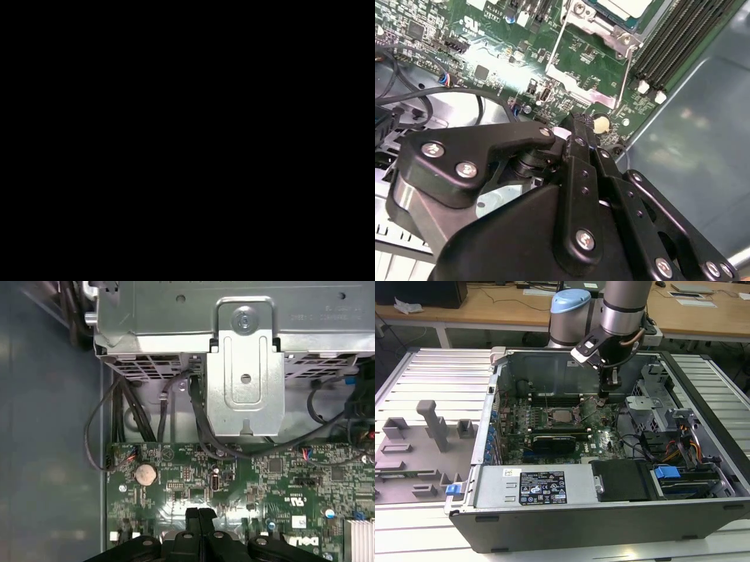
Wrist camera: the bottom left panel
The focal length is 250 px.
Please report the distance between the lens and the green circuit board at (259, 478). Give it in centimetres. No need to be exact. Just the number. 23
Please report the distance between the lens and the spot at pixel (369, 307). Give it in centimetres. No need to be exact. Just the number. 15
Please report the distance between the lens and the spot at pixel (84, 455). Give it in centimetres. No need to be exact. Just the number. 20
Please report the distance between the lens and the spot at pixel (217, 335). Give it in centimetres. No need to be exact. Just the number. 16
